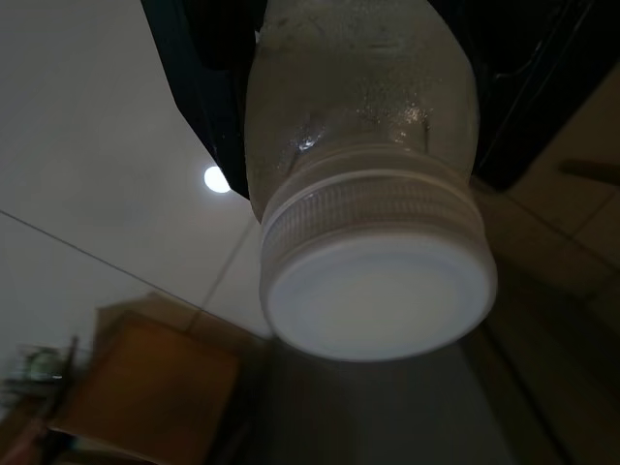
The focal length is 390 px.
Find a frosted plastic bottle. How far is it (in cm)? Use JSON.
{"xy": [378, 266], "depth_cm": 6.0}
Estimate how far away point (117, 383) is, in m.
0.83
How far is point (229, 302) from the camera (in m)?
0.94
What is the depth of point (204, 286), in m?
0.90
